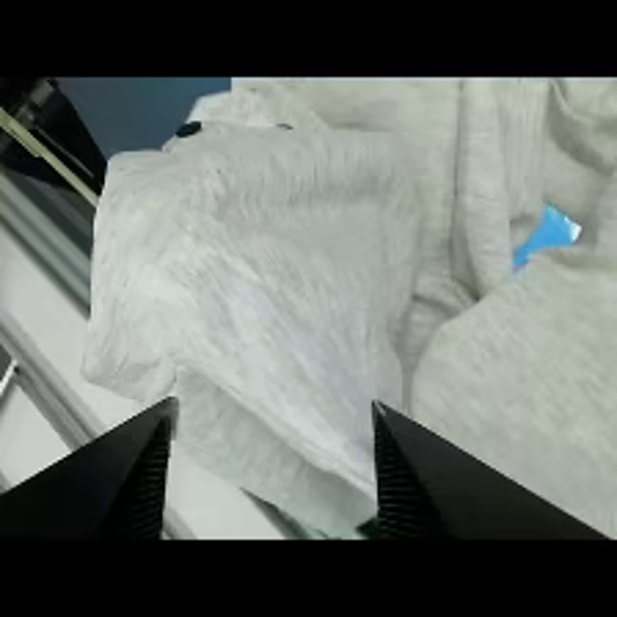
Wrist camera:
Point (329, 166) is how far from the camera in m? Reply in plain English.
Measured from the camera, point (329, 166) is 0.319 m away.
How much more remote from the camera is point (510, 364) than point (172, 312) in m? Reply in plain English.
Along the optical axis, point (510, 364) is offset behind point (172, 312) by 0.128 m.
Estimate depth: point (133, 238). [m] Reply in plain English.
The camera sees point (133, 238) at a depth of 0.260 m.
